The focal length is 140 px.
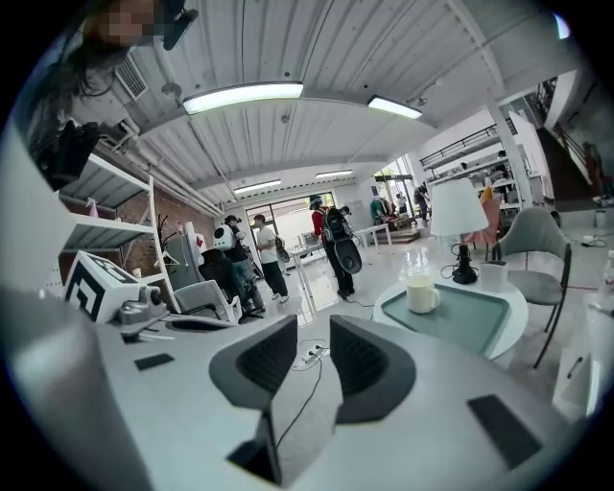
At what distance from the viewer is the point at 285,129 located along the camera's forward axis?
2.103 m

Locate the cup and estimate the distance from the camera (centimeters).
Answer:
(420,293), 33.4 centimeters

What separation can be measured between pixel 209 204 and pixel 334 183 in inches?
146.36

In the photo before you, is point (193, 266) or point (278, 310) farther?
point (278, 310)

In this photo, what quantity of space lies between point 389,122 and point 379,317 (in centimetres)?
355.7

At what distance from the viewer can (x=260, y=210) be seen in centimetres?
423.2

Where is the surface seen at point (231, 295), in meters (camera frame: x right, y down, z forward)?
(-0.999, 0.640, 1.642)

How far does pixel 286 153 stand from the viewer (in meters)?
2.849

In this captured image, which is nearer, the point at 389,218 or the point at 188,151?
the point at 188,151

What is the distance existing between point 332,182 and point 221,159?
3275 mm

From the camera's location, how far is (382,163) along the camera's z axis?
4.027 meters

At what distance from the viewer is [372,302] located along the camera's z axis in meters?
1.622

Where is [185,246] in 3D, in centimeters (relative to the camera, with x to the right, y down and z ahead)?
(-173.3, 2.4, 163.9)

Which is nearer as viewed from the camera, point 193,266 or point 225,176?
point 193,266

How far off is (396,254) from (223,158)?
4209 millimetres

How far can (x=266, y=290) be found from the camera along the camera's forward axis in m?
3.271

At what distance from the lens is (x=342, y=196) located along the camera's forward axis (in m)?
4.481

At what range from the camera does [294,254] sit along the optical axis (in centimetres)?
226.4
